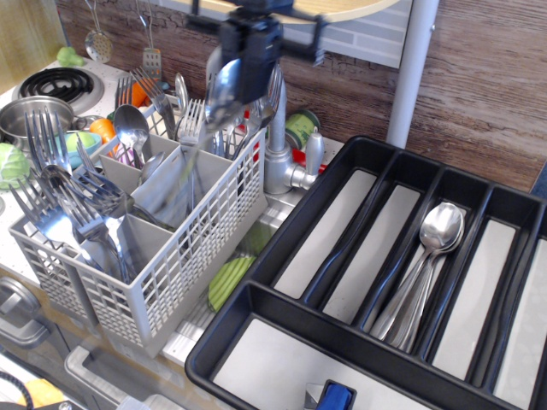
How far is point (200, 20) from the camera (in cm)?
35.8
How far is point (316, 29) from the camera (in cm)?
33.0
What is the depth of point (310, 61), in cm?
33.7
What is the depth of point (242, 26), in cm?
35.6
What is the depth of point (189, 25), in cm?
36.3
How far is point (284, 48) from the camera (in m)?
0.341
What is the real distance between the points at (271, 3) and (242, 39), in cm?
3.3
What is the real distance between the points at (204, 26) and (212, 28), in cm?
0.6
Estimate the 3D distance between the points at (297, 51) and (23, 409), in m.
0.259
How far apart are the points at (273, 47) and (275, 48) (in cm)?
0.1
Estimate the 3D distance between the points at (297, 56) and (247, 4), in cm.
4.6
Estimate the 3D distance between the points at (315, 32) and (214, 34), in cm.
7.4
